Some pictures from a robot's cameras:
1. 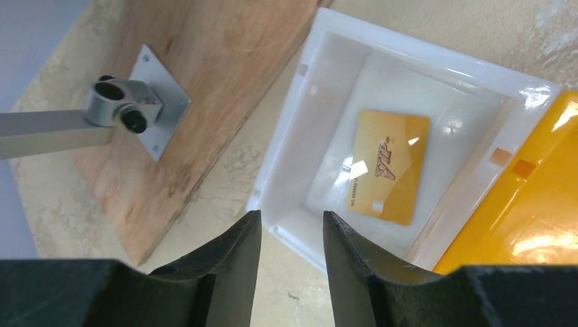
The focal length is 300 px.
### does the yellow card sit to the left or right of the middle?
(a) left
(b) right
(b)

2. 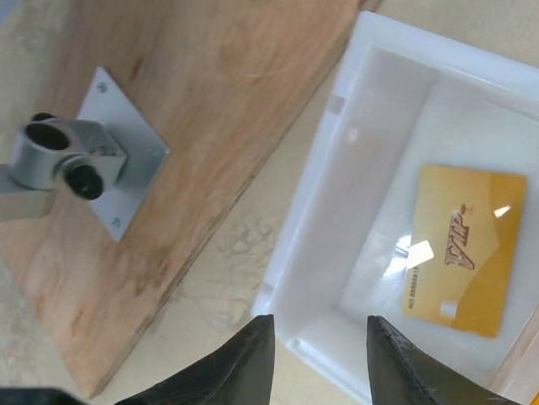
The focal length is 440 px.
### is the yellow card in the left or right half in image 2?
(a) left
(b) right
(b)

